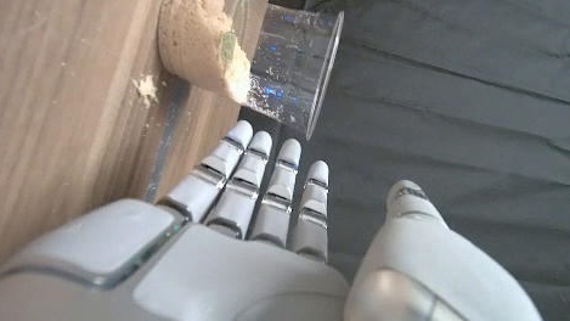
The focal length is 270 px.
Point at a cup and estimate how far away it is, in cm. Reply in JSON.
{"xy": [248, 48], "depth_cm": 19.5}
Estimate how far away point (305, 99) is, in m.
0.20
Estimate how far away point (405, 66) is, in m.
0.56
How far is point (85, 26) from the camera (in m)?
0.13
